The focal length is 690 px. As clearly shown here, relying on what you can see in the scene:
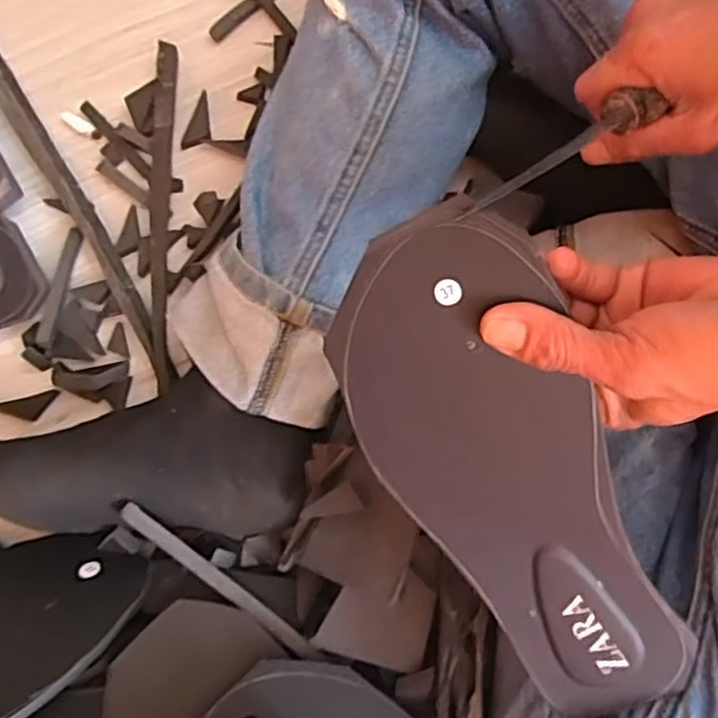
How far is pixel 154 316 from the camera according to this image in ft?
1.644

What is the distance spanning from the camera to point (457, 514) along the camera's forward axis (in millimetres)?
307

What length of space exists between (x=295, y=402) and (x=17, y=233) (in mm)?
234

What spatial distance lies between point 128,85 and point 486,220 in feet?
1.276

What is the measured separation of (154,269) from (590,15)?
1.088ft

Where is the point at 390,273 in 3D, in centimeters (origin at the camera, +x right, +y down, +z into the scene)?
(1.3, -3.4, 26.5)

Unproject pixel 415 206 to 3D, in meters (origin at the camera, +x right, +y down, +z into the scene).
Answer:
(0.036, -0.094, 0.417)

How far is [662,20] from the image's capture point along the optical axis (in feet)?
0.910

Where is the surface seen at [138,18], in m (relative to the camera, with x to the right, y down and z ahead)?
(-0.164, -0.261, 0.537)

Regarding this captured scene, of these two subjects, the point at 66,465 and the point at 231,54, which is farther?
the point at 231,54

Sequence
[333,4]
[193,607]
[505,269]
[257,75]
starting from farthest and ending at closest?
[257,75], [193,607], [333,4], [505,269]

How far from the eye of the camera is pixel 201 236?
499 mm

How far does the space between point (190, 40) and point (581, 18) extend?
30.8 centimetres

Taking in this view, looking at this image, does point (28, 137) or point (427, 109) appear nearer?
point (427, 109)

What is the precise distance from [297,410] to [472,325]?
189mm

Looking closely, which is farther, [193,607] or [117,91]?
[117,91]

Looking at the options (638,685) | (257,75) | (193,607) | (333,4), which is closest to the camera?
(638,685)

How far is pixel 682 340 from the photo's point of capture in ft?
0.774

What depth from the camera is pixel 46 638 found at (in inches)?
16.26

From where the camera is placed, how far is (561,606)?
314 mm

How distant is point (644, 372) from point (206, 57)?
42.5cm

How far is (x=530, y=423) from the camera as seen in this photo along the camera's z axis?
0.946 feet

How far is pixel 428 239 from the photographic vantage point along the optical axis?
257 mm
